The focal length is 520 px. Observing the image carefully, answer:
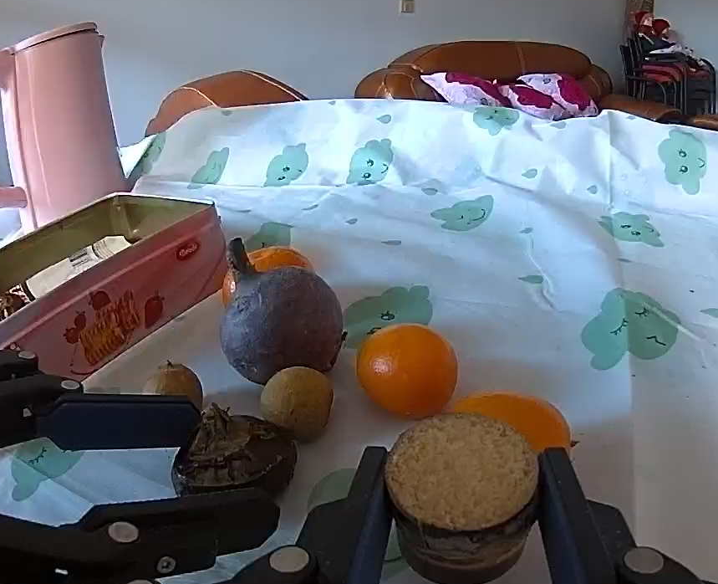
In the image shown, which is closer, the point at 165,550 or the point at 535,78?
the point at 165,550

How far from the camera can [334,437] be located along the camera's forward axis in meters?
0.183

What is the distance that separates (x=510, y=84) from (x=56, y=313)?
2.927 m

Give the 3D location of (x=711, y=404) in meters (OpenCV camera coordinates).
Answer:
(0.136, 0.043, 0.162)

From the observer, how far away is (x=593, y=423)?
16.4 cm

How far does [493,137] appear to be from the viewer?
43.2 centimetres

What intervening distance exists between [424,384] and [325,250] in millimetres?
174

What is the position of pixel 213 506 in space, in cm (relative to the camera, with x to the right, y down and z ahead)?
(-3.8, 5.2, 11.7)

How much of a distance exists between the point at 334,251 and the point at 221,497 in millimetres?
222

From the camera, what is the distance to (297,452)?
0.177 metres

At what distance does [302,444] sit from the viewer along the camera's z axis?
0.180 m

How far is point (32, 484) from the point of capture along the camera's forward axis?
0.171 metres

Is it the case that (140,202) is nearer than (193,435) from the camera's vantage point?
No

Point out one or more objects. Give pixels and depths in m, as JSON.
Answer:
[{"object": "pink kettle", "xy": [42, 126], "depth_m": 0.452}]

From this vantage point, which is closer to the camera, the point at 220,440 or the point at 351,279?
the point at 220,440

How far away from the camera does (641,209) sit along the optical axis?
0.355m

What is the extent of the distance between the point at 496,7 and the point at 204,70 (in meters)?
2.015

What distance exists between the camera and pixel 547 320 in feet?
0.765
